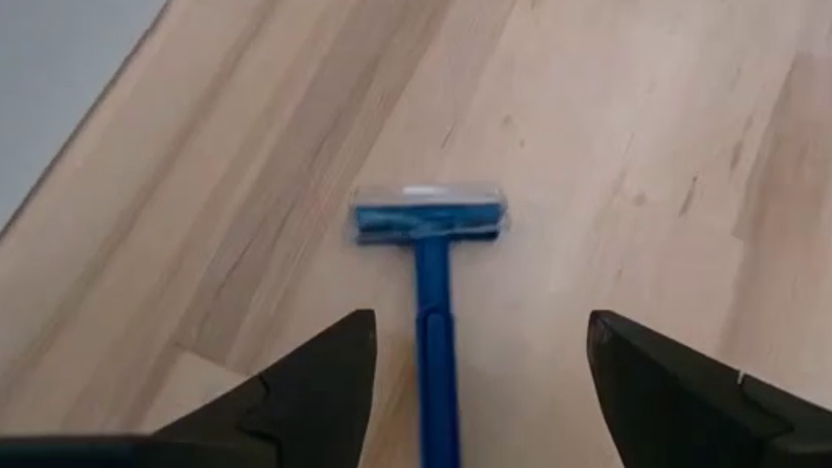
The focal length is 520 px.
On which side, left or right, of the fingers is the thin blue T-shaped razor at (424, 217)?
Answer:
Left.
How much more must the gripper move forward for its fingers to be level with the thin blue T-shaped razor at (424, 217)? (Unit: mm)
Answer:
About 38 millimetres.
